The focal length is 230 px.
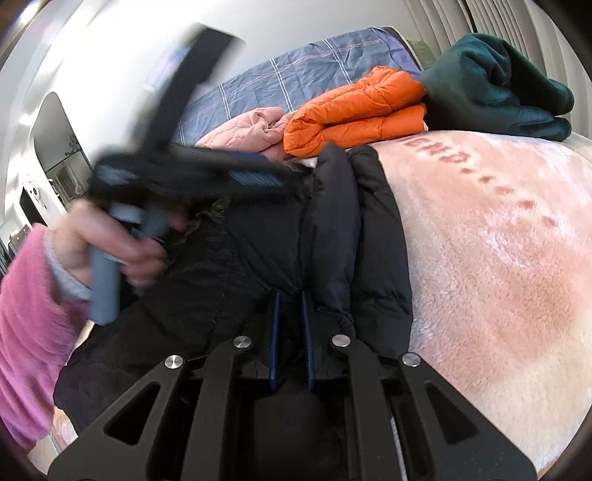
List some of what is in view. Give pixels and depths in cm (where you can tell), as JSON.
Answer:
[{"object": "dark green garment", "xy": [491, 85]}, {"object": "pink jacket", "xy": [244, 125], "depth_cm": 34.2}, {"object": "black puffer jacket", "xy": [333, 222], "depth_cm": 12.2}, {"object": "fluffy pink blanket", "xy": [500, 259]}, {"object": "orange puffer", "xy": [351, 111], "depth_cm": 25.9}, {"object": "blue plaid sheet", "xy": [296, 69], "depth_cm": 85.6}]

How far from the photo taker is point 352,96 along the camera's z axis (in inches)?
9.73

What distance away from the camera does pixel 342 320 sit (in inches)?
3.86

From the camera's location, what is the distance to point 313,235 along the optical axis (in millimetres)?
122

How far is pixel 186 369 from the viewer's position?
0.065 meters

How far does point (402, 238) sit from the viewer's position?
0.394ft

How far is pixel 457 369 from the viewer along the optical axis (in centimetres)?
7.2

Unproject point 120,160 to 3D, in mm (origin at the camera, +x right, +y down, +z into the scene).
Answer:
(-76, -35, 73)

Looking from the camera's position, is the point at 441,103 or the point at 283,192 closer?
the point at 283,192

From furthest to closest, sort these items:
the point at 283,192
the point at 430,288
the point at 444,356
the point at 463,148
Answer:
the point at 463,148
the point at 283,192
the point at 430,288
the point at 444,356

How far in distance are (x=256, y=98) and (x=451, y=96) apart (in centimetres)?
96.4

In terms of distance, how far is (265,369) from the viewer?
0.227 ft

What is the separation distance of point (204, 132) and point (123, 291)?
3.688 feet

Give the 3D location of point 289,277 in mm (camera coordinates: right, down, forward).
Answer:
(-3, 19, 119)

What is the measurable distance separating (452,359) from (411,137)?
26.9cm

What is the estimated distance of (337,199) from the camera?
0.423 feet

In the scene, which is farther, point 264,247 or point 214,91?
point 214,91

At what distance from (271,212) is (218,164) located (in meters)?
0.044
